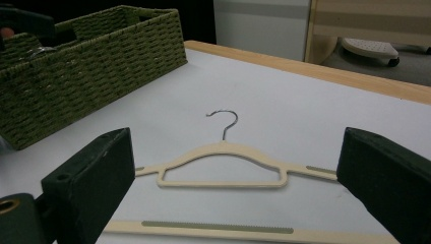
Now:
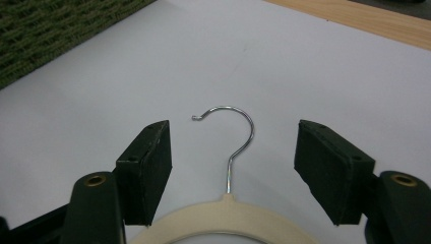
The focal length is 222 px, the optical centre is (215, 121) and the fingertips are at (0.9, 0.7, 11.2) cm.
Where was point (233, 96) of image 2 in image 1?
[228, 106]
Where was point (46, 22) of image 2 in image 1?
[128, 74]
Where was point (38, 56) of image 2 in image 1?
[121, 91]
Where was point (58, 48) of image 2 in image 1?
[131, 87]
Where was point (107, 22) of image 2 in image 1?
[157, 75]
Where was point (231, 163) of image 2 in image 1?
[225, 130]
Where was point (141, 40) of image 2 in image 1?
[177, 83]
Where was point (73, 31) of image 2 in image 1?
[140, 79]
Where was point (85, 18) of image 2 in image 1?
[147, 72]
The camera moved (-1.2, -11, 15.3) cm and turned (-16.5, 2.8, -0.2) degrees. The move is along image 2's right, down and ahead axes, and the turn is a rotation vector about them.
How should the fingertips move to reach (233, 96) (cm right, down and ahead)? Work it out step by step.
Match in image 1: (228, 106)
Lens distortion: small
Corrected for the turn = (228, 106) rotated by (16.5, -2.8, 0.2) degrees = (218, 39)
Shift in y = 39 - 96 = -57 px
Pixels from centre = 39 - 121 = -82 px
Depth = (focal length · move down - pixels from centre · move ahead) / shift = (222 · (-11) - (-82) · 15.3) / (-57) = (-2442 - (-1254.6)) / (-57) = -1187.4 / (-57) = 20.8 cm
Right of the camera = (x - centre x) · depth / focal length = (233 - 215) · 20.8 / 222 = 1.7 cm
Down from the camera = (y - centre y) · depth / focal length = (96 - 121) · 20.8 / 222 = -2.3 cm
Offset = (right, down, depth) - fingertips = (1.7, -2.3, 20.8) - (0.9, 0.7, 11.2) = (0.8, -3.0, 9.6) cm
Between the fingers? no
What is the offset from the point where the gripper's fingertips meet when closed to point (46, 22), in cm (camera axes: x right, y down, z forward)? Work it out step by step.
Match in image 1: (128, 74)
Lens distortion: small
Corrected for the turn = (128, 74) rotated by (16.5, -2.8, 0.2) degrees = (105, -2)
Shift in x = 105 - 46 = 59 px
Pixels from centre = 105 - 215 = -110 px
Depth = (focal length · move right - pixels from centre · move ahead) / shift = (222 · (-1.2) - (-110) · 15.3) / 59 = (-266.4 - (-1683)) / 59 = 1416.6 / 59 = 24.0 cm
Right of the camera ≈ -18.5 cm
Down from the camera ≈ -10.8 cm
Offset = (right, down, depth) - fingertips = (-18.5, -10.8, 24.0) - (0.9, 0.7, 11.2) = (-19.4, -11.5, 12.8) cm
Between the fingers? no
